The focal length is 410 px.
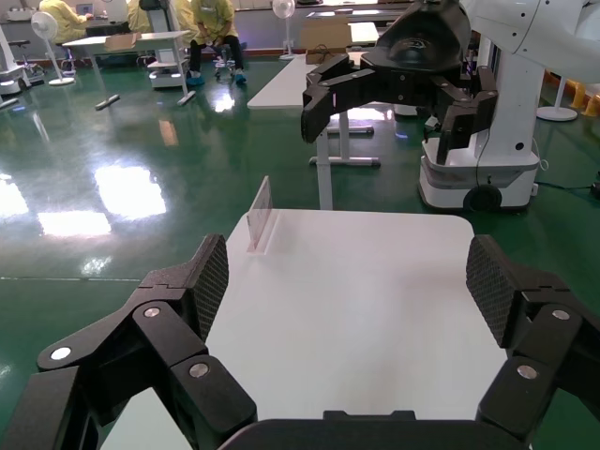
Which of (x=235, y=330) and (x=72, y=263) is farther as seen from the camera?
(x=72, y=263)

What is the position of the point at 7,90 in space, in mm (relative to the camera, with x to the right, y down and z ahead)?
(-3026, -1399, 4414)

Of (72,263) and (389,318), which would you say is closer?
(389,318)

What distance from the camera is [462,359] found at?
25.64 inches

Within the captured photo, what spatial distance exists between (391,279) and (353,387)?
0.267 metres

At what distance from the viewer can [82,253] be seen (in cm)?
209.7

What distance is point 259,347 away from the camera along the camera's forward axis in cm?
68.1

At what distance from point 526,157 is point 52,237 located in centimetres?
234.4

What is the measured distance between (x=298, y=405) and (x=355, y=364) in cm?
11.5

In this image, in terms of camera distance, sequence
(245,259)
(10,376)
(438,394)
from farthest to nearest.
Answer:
(10,376) → (245,259) → (438,394)

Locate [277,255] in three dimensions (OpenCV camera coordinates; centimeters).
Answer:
(-4.6, 6.6, 88.6)

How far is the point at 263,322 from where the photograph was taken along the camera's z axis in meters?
0.725

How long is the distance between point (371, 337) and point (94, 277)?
1.654 metres

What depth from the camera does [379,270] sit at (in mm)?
841

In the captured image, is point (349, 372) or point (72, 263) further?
point (72, 263)

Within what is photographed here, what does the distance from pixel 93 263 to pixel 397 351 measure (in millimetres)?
1790

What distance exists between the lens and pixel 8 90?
174.00 inches

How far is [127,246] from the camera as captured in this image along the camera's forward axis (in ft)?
7.026

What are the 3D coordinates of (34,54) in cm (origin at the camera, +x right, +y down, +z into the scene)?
(-291.3, -187.3, 465.8)

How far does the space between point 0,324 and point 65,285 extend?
10.90 inches

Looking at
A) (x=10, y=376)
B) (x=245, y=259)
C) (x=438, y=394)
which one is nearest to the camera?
(x=438, y=394)

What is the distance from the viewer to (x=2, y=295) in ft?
6.084

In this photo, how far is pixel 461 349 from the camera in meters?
0.668
